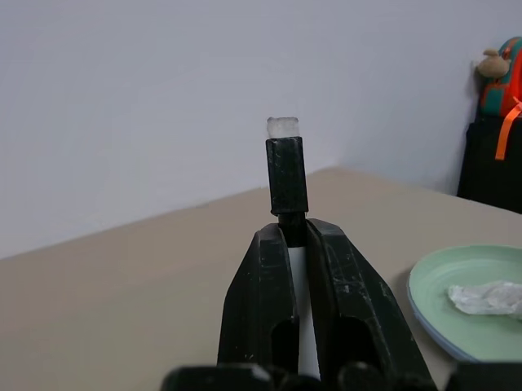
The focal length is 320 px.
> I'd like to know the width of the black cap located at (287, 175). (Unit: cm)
About 1.1 cm.
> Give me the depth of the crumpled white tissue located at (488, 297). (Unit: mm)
306 mm, roughly.
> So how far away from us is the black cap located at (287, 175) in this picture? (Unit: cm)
9.6 cm from the camera.
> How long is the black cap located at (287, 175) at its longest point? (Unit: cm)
Best guess, 2.3 cm.
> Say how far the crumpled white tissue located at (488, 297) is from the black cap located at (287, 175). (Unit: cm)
About 31.4 cm apart.
